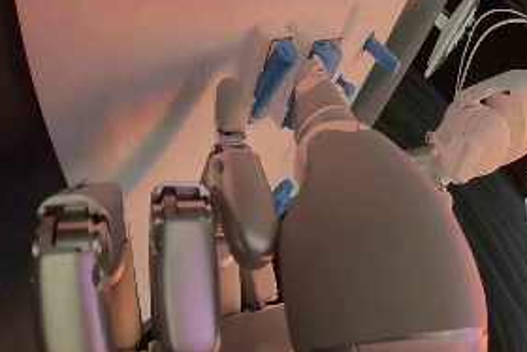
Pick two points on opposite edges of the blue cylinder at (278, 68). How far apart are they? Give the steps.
True span ≈ 5.0 cm
Edge pixels: (255, 117), (291, 42)
Span in the image = √((291 - 255)² + (117 - 42)²) = 83 px
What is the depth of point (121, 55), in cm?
8.9
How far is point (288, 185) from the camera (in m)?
0.383
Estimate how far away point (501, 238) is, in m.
1.387
